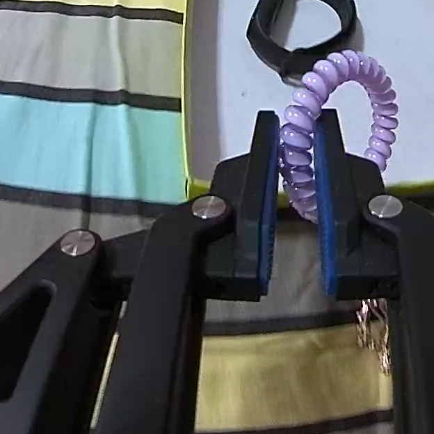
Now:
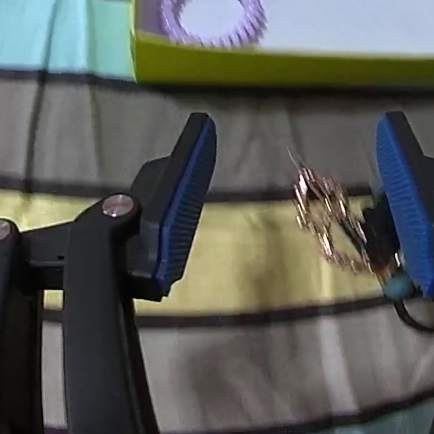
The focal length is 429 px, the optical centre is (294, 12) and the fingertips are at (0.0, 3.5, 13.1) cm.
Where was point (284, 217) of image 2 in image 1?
[346, 340]
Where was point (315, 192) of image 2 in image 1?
[376, 314]
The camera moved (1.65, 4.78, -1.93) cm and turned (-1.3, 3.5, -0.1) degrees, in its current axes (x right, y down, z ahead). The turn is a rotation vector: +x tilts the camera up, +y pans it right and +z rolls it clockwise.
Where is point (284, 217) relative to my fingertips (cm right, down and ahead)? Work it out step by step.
Match in image 1: (346, 340)
Lens distortion: too large to triangulate
Depth ≈ 16.4 cm
Right of the camera ≈ -0.4 cm
Down from the camera ≈ 8.5 cm
From the fingertips = (right, down, depth) - fingertips = (-0.4, 8.5, 16.4) - (0.0, 3.5, 13.1) = (-0.4, 5.0, 3.3) cm
Is that point where the fingertips would close? no
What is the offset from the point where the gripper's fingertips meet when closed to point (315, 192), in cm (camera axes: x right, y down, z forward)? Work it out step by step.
Match in image 1: (376, 314)
Lens distortion: too large to triangulate
Depth ≈ 17.4 cm
Right of the camera ≈ 0.9 cm
Down from the camera ≈ 7.8 cm
From the fingertips = (right, down, depth) - fingertips = (0.9, 7.8, 17.4) - (0.0, 3.5, 13.1) = (0.9, 4.3, 4.3) cm
Is that point where the fingertips would close? no
